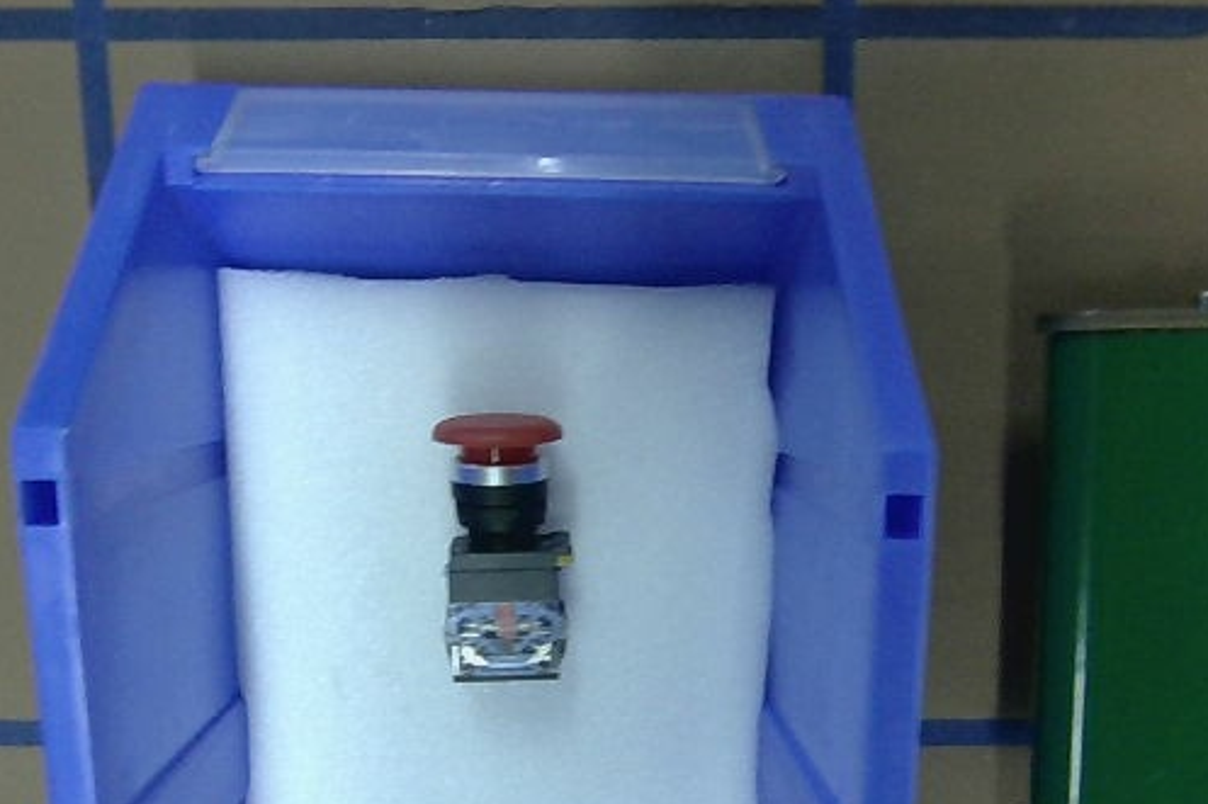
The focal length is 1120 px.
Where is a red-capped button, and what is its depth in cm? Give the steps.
Location: (489, 438)
Edges: (436, 439), (552, 439)
Span in the image = 552 - 436 = 116 px
Real span ≈ 3.5 cm
Distance from the camera = focal length × real span / span in the image = 1120 × 3.5 / 116 = 33.8 cm
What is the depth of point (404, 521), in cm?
34.9
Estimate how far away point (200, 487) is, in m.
0.33
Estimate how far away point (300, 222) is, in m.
0.32
